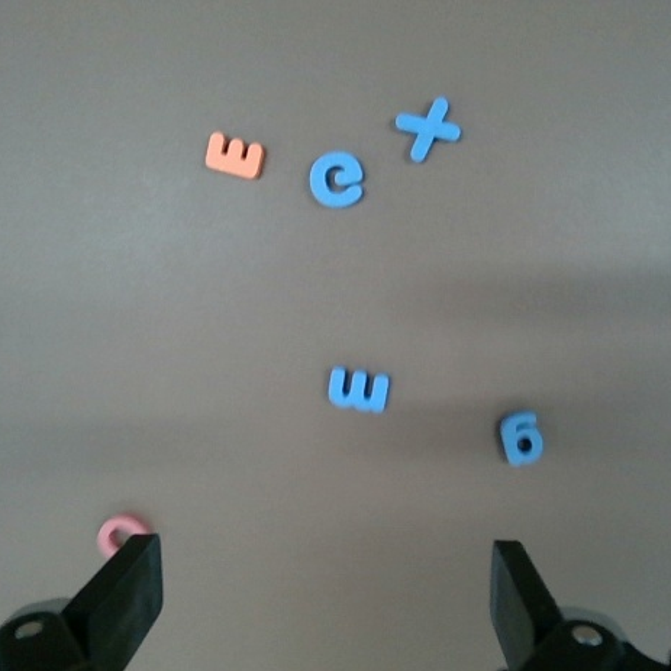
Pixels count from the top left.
**Question:** If the two objects switched spots, which would shift left in the camera's view, the orange letter located at (x=236, y=160) or the blue letter located at (x=347, y=194)?
**Answer:** the blue letter

**Question:** If a cloth is pulled across the picture starting from the left edge, which gets covered first: the blue letter located at (x=347, y=194) or the orange letter located at (x=236, y=160)?
**Answer:** the orange letter

